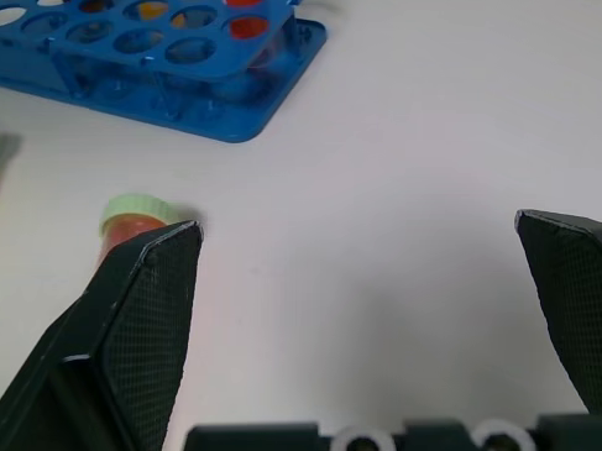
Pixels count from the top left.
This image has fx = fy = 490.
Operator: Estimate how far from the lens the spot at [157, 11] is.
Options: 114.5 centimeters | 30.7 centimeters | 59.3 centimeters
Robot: 30.7 centimeters
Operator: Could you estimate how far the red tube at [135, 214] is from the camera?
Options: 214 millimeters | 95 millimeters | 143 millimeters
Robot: 214 millimeters
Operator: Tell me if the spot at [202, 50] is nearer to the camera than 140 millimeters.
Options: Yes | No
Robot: No
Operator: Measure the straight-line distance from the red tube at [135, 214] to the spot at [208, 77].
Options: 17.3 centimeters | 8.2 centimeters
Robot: 8.2 centimeters
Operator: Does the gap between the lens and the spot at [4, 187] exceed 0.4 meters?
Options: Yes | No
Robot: No
